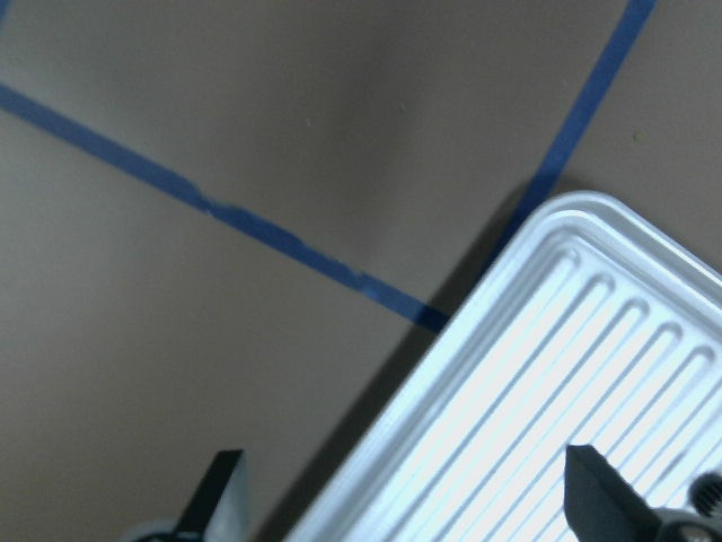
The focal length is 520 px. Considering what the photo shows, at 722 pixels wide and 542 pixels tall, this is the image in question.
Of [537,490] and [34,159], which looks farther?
[537,490]

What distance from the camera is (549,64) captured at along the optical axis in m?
0.22

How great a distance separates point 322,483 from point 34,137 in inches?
8.04

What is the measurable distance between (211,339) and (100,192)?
0.265 ft

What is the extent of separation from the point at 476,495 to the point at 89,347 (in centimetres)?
19.6

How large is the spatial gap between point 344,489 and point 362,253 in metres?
0.11

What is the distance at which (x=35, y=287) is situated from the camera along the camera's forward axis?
0.778ft

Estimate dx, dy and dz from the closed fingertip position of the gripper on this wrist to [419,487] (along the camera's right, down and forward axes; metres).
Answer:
(0.015, 0.047, 0.094)

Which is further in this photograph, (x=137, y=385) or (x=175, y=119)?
(x=137, y=385)

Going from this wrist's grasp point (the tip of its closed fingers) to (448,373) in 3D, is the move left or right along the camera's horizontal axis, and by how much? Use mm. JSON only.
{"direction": "right", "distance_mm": 28}

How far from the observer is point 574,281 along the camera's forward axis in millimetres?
236

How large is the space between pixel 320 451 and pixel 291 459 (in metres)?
0.01

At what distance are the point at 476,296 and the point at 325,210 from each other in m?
0.08

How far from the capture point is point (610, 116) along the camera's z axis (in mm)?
226

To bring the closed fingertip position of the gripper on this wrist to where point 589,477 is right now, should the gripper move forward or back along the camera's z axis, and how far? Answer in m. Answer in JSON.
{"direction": "back", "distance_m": 0.031}

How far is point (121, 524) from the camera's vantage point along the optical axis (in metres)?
0.26

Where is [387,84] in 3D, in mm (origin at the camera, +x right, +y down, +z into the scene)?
(10, -80, 223)

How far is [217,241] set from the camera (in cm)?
23.4

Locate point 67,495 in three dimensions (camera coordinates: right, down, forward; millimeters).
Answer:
(-144, 109, 254)

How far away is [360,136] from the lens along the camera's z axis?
227mm

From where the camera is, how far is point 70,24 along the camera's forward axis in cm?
21.8

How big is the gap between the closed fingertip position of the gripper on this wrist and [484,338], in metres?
0.10

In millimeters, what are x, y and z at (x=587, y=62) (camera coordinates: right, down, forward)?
(95, -88, 222)

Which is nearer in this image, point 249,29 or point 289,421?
point 249,29

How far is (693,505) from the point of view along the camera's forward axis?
0.26 meters
